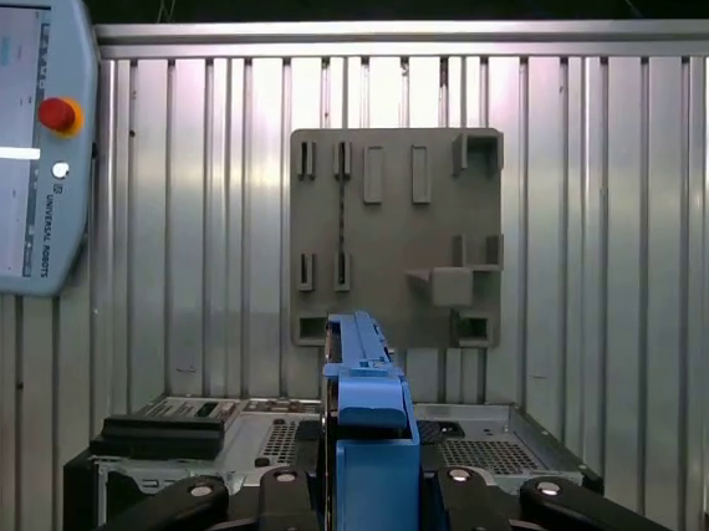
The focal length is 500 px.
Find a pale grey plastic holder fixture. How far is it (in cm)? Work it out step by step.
Pixel: (418, 263)
Edges: (396, 129), (396, 347)
Size in pixels = 347 - 129 = 218 px
Real size ≈ 21.5 cm
Depth = focal length × real size / size in pixels = 500 × 21.5 / 218 = 49.3 cm
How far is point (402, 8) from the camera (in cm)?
132.2
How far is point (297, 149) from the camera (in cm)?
47.0
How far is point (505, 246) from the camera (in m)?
0.49
